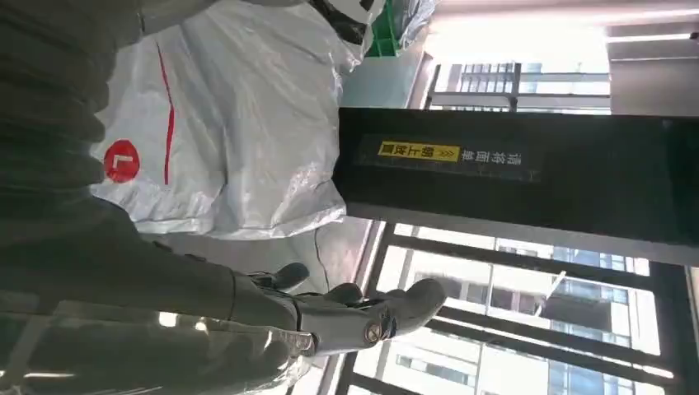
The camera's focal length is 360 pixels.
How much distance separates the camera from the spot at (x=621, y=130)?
~33.6cm.
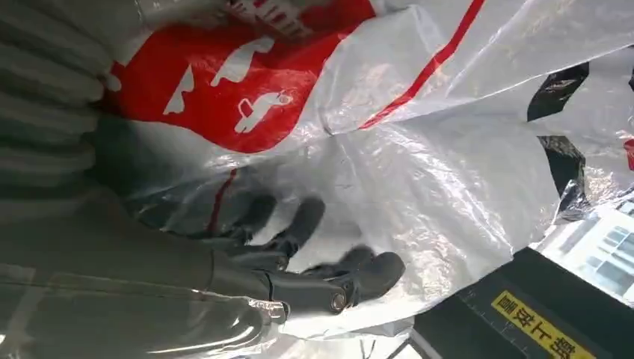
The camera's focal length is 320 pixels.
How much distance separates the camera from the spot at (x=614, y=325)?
~25.5cm.
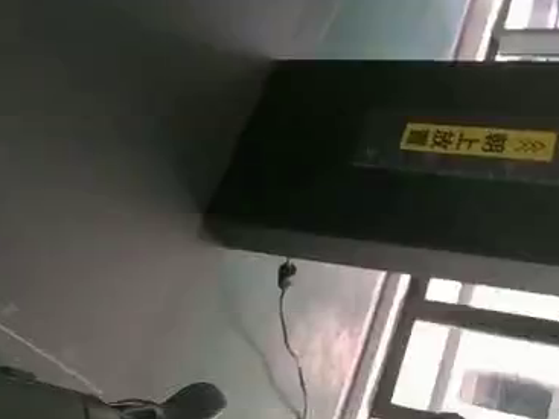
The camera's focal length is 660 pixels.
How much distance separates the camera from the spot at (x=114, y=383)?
~37.8cm.
